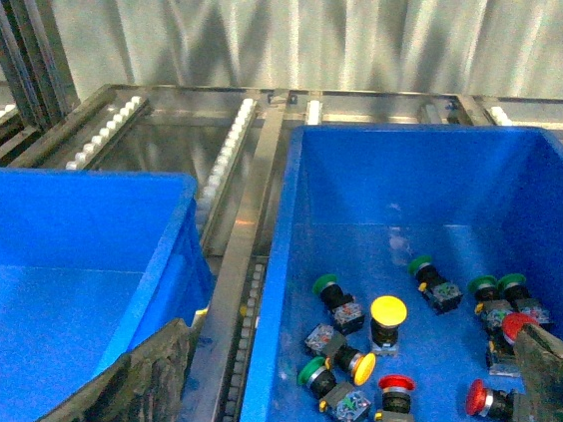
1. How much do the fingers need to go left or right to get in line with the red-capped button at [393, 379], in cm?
Estimate: 8.0 cm right.
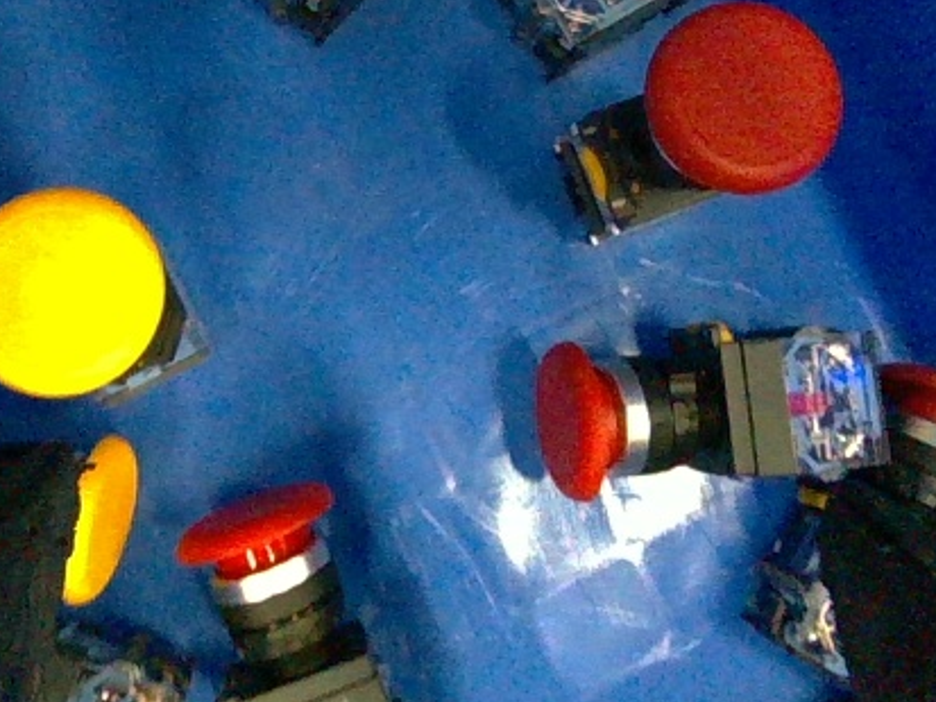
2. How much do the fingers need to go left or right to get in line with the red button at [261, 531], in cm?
Estimate: 3.2 cm left.
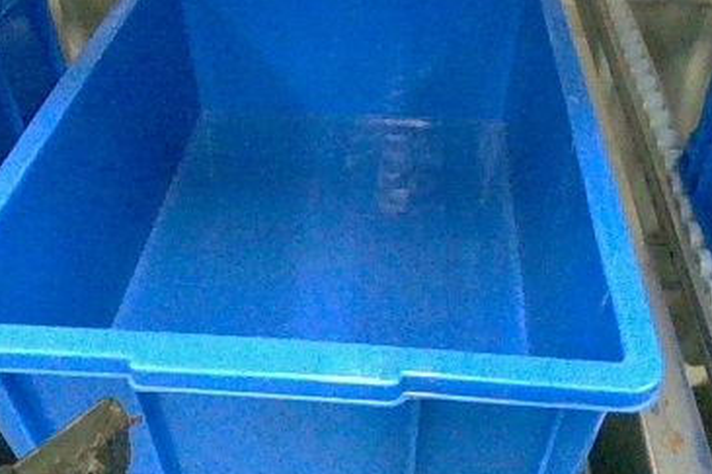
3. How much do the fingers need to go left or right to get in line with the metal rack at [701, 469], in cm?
Estimate: 19.1 cm right.
